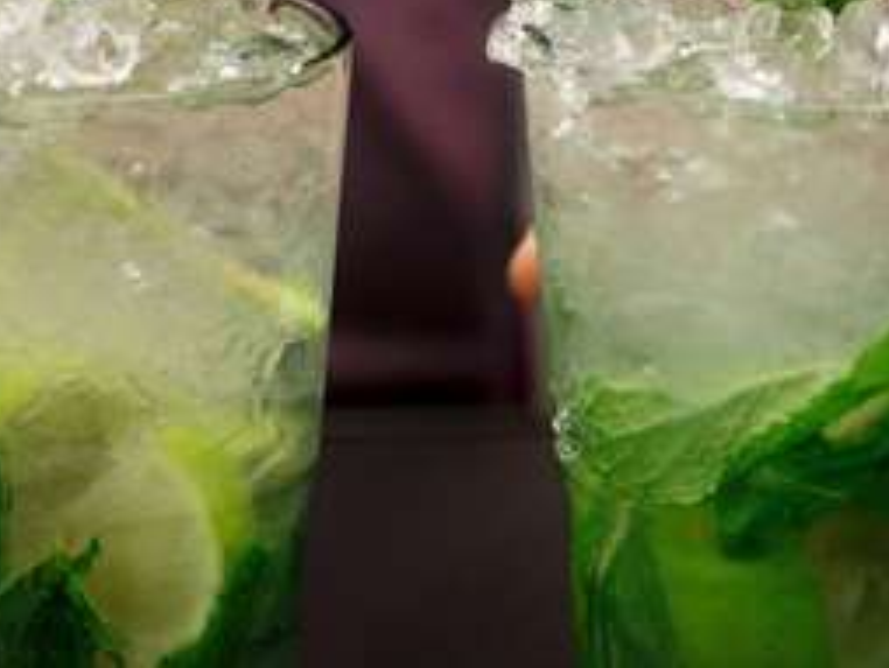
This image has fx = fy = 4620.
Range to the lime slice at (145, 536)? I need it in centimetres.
70.6 centimetres
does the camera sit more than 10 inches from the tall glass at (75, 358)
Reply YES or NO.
YES
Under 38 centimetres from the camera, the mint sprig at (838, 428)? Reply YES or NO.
NO
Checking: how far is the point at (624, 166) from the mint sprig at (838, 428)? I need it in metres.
0.051 metres
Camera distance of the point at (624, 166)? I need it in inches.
27.6 inches
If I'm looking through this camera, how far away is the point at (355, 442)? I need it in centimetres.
83.0 centimetres
